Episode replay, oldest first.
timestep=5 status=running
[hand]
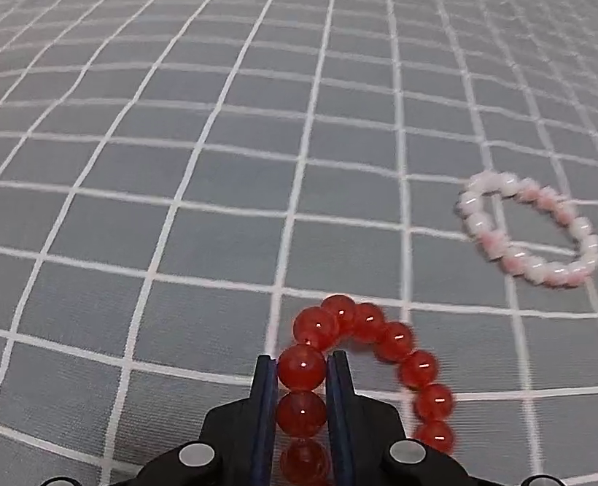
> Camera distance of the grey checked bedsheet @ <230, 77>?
about 25.2 cm
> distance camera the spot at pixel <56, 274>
about 16.2 cm
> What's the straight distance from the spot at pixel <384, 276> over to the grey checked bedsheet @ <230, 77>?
about 15.3 cm
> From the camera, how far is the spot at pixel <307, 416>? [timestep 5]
about 11.2 cm
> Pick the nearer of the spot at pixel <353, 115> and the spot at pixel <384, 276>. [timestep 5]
the spot at pixel <384, 276>
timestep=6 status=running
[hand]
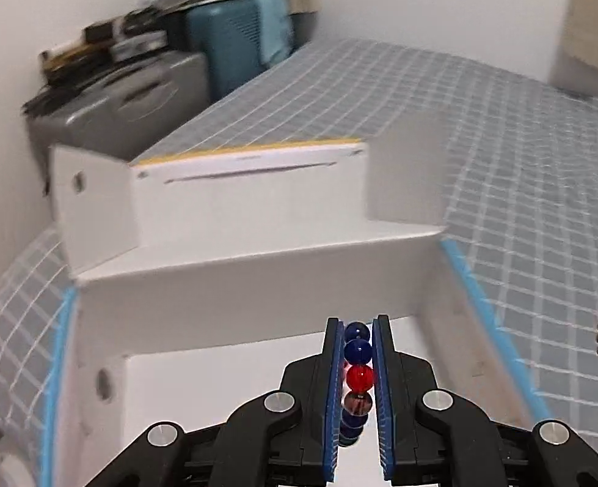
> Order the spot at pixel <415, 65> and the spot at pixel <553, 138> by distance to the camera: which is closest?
the spot at pixel <553, 138>
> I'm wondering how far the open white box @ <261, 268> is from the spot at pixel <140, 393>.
about 18.7 cm
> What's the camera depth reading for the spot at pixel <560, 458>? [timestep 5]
about 13.4 cm
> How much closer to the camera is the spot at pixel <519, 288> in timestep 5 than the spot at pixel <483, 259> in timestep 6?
28.3 cm
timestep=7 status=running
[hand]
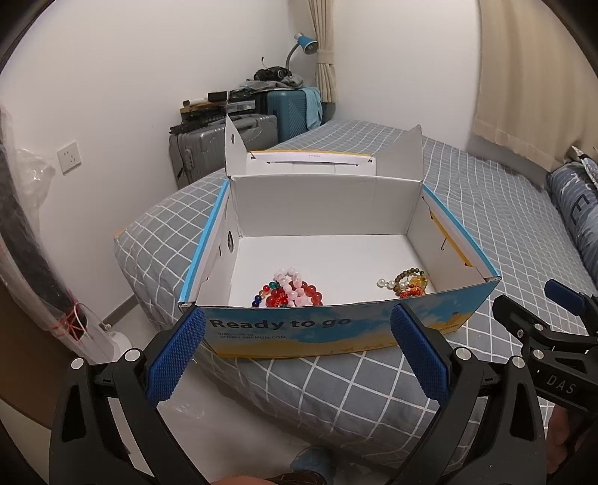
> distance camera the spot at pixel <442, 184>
about 70.0 cm
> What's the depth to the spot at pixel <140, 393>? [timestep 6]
about 33.4 cm
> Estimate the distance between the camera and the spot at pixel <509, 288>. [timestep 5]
about 17.9 cm
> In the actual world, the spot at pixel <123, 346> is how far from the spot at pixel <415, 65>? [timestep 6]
about 104.1 cm
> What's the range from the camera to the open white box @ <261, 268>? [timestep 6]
about 30.9 cm
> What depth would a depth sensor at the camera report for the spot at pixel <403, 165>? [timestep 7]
about 42.9 cm
